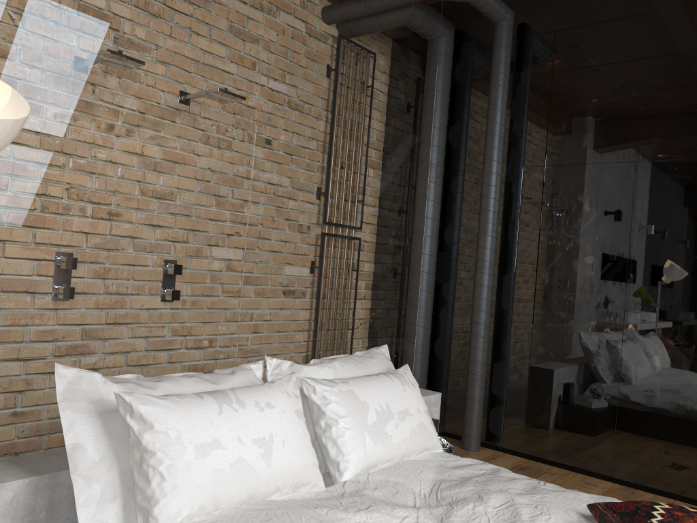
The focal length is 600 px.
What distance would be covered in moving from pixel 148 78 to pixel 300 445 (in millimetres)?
1431

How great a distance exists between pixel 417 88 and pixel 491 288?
1466 mm

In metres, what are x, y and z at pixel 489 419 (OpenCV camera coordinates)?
(1.01, 1.13, 4.32)

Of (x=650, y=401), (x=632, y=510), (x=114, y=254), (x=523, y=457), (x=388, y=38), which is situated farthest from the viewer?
(x=523, y=457)

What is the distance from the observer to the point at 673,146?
3671 millimetres

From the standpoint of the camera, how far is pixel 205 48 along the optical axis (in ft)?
7.89

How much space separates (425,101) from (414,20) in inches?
18.2

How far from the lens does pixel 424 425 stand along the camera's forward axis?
264cm

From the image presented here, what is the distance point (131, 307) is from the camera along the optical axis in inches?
87.4

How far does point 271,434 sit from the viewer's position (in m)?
1.98

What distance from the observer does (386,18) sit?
3305 mm

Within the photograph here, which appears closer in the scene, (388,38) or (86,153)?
(86,153)

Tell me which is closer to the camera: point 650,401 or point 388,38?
point 388,38

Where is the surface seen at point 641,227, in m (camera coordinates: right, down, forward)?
(1.82, -0.21, 3.76)

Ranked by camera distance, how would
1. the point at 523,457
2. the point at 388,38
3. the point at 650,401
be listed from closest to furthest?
the point at 388,38
the point at 650,401
the point at 523,457

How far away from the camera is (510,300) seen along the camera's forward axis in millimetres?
4273

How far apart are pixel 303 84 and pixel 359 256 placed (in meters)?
0.94

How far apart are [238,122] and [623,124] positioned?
2596 millimetres

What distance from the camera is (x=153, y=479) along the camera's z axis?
5.48 feet

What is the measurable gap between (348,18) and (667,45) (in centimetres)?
208

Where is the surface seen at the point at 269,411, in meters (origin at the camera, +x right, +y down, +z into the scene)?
(-0.27, 0.50, 2.02)

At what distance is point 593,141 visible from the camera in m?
3.98

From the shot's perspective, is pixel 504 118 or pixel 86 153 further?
pixel 504 118
